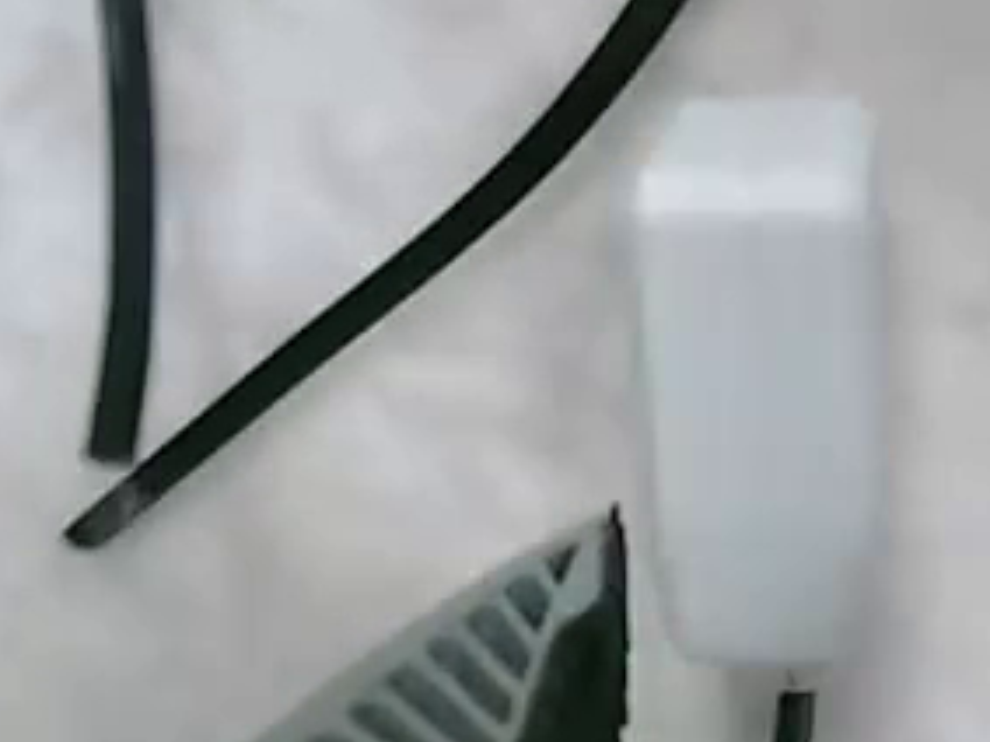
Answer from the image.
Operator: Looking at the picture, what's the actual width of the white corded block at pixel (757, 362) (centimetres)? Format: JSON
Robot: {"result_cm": 2.3}
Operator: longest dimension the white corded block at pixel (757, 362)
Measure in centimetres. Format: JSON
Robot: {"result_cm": 5.7}
